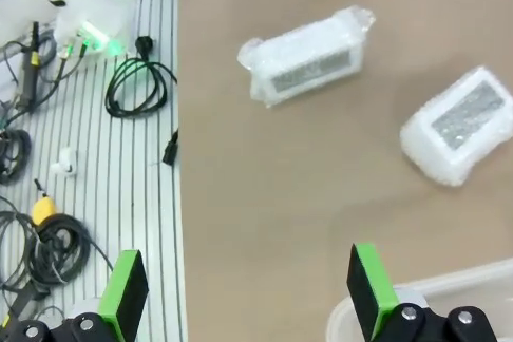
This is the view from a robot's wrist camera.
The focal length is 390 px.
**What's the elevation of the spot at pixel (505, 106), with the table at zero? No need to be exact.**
5 cm

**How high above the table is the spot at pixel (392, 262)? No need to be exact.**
0 cm

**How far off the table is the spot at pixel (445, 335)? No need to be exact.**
36 cm

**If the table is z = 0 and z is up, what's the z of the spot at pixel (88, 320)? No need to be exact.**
39 cm

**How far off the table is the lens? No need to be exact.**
48 cm

